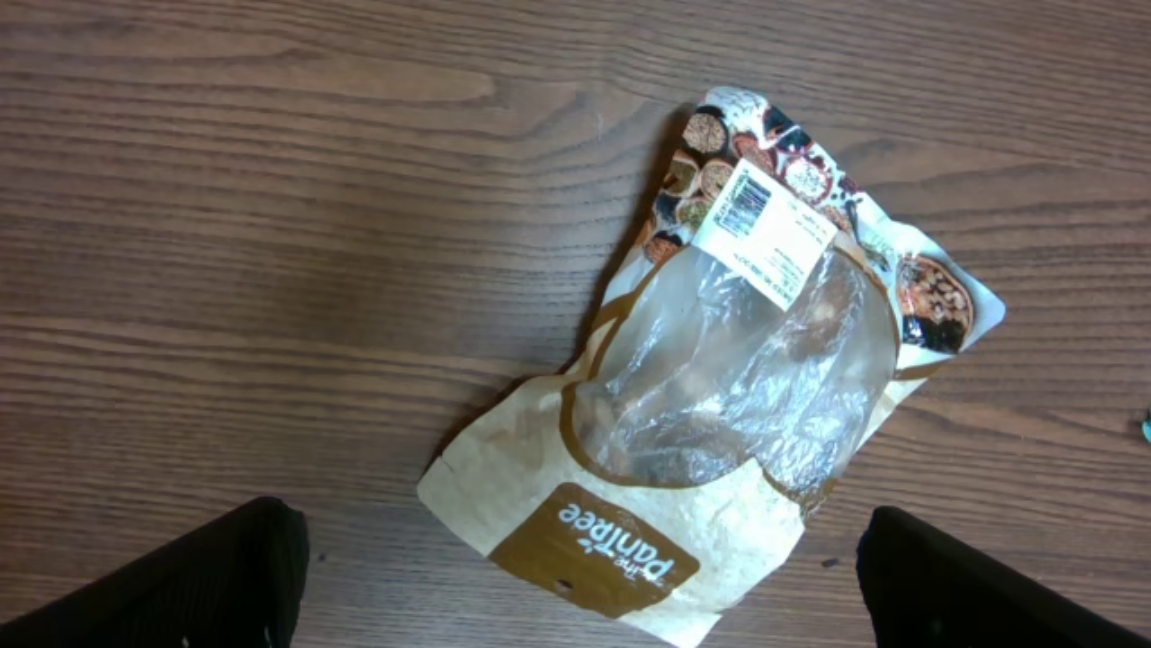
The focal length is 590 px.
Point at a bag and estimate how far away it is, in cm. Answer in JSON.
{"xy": [633, 485], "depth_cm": 22.2}
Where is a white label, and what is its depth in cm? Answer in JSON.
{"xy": [765, 233], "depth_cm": 21.6}
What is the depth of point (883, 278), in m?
0.233
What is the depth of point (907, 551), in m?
0.083
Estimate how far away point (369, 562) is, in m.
0.264
